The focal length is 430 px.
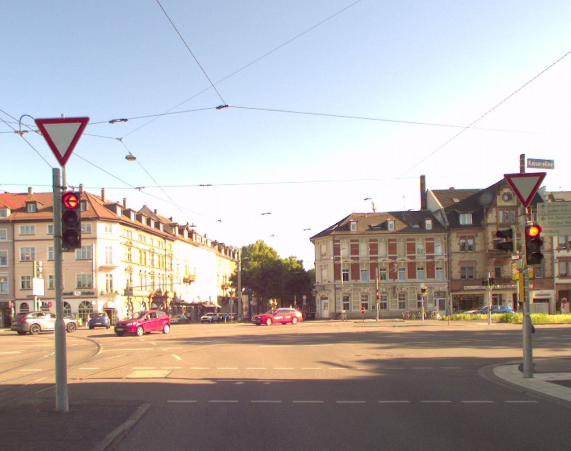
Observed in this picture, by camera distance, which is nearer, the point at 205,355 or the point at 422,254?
the point at 205,355

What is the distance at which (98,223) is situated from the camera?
5625 centimetres

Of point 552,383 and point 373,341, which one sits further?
point 373,341

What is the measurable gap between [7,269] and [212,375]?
188 feet

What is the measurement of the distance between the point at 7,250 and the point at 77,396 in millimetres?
58467

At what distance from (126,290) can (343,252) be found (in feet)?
97.7

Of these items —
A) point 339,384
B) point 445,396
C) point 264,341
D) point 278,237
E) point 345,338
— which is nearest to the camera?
point 445,396

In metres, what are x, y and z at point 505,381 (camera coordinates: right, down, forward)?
(4.40, 3.13, 8.99)

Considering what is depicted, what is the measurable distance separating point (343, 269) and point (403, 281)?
7.93 metres

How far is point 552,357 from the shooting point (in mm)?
12308

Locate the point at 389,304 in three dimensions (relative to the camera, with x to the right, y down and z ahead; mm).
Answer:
(13455, 10579, 58919)

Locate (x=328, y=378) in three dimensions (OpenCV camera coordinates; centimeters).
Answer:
(89, 319, 895)

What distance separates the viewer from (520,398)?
7.26 metres

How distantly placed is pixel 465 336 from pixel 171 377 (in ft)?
53.2

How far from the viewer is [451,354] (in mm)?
13510

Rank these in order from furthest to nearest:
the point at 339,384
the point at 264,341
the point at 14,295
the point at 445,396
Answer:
the point at 14,295 → the point at 264,341 → the point at 339,384 → the point at 445,396

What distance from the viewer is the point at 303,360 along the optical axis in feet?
39.3

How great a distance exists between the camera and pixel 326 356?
12.9 m

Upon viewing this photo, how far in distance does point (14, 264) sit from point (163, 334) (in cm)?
4134

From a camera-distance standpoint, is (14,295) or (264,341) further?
(14,295)

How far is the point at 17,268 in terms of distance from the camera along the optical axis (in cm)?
5390

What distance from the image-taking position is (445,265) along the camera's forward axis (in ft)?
199

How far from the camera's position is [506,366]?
10.8 meters
